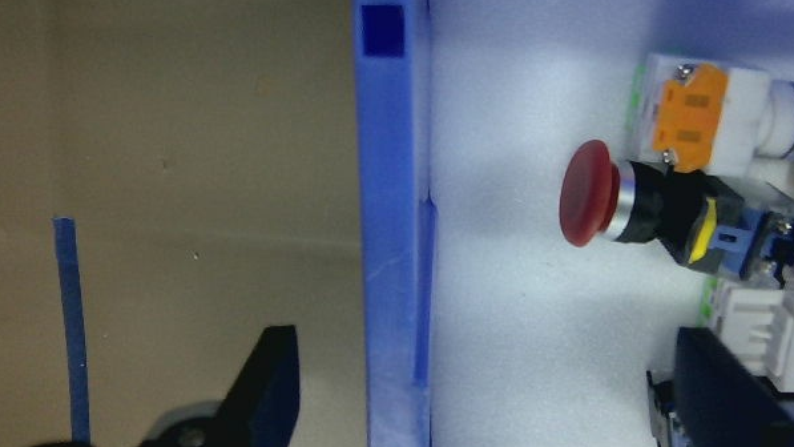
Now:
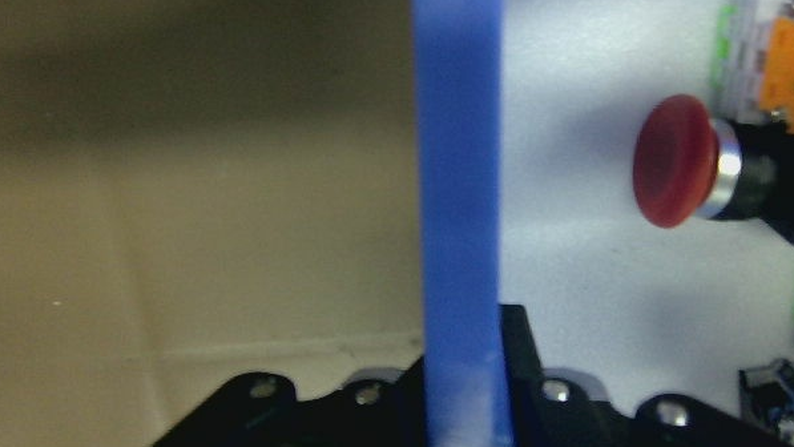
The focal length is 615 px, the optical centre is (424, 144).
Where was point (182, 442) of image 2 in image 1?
on the gripper
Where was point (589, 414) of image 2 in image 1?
on the gripper
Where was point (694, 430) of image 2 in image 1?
on the gripper
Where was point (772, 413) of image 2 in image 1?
moved
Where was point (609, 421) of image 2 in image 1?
on the gripper
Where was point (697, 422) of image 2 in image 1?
on the gripper
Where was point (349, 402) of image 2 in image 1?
on the gripper
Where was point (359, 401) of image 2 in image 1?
on the gripper
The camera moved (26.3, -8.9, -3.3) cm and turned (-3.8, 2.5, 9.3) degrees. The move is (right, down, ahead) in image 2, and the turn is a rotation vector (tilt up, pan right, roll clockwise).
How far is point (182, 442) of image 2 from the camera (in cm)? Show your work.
In image 1: it moves with the camera, so can't triangulate
Depth by eye ≈ 9.9 cm
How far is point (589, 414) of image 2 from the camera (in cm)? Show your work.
In image 1: it moves with the camera, so can't triangulate
Depth by eye ≈ 10.3 cm
